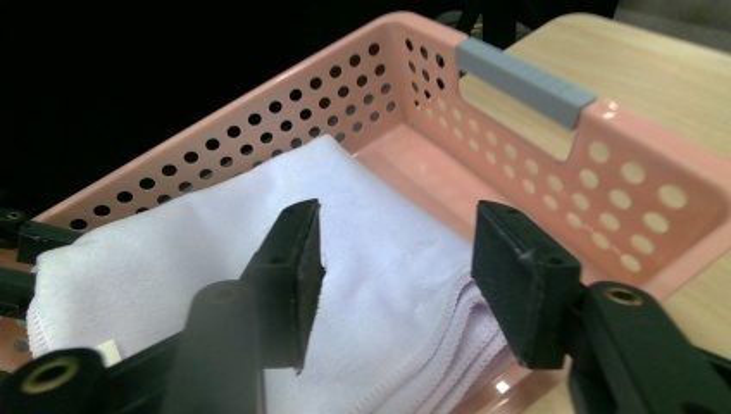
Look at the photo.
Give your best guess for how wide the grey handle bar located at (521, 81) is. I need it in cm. Just about 1.6 centimetres.
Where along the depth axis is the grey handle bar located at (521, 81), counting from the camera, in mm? The grey handle bar located at (521, 81) sits about 175 millimetres away.
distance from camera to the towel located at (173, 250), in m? Approximately 0.189 metres.
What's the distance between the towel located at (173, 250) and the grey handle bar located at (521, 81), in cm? My estimate is 18.9 centimetres.
